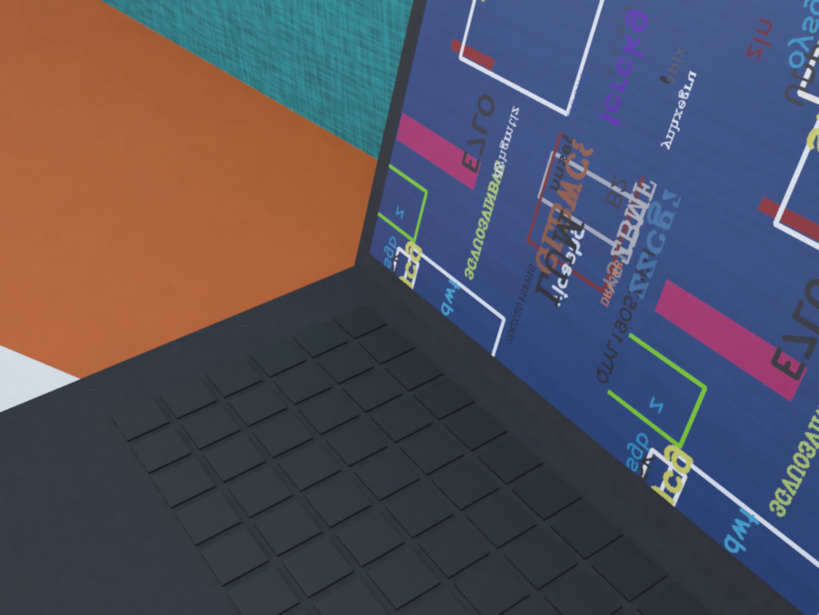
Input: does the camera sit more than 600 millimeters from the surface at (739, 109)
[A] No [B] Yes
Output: A
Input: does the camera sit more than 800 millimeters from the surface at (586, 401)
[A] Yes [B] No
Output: B
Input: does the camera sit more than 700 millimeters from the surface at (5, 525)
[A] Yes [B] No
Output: B
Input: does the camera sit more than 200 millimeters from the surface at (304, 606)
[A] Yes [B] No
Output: A
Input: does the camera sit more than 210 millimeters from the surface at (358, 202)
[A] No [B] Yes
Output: B
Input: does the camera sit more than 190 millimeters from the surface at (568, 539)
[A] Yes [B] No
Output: A
